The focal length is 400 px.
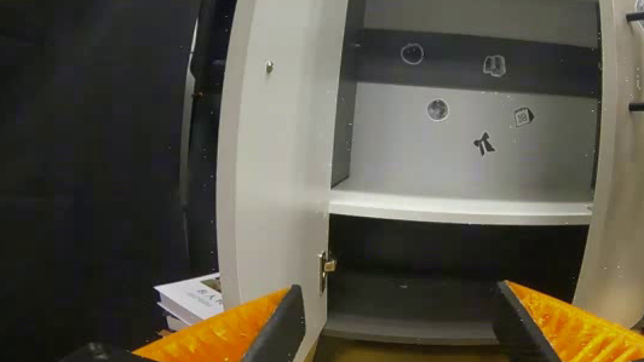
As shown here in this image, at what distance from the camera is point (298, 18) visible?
0.28 meters

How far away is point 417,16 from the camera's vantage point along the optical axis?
2.093 ft

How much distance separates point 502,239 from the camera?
663 millimetres

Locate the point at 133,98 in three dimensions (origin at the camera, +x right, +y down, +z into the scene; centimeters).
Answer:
(-44.4, -19.1, 80.4)

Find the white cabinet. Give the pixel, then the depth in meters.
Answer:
[464, 138], 0.667 meters

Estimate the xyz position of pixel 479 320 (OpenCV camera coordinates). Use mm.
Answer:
(214, 240, 499)

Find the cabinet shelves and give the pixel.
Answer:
(464, 206)

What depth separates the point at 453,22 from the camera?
0.62 meters

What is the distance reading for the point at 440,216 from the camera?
43.7cm

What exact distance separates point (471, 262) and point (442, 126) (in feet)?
0.98

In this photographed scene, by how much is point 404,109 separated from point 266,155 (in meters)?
0.48

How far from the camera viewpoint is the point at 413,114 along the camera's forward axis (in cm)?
67.8

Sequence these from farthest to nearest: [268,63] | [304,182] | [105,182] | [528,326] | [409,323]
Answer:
[105,182] > [409,323] > [304,182] > [268,63] > [528,326]

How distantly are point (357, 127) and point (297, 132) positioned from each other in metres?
0.40

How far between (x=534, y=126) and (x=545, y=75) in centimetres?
11.4

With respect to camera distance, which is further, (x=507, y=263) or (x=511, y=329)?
(x=507, y=263)

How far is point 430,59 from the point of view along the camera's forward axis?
650 mm

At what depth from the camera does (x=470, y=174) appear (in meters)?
0.68
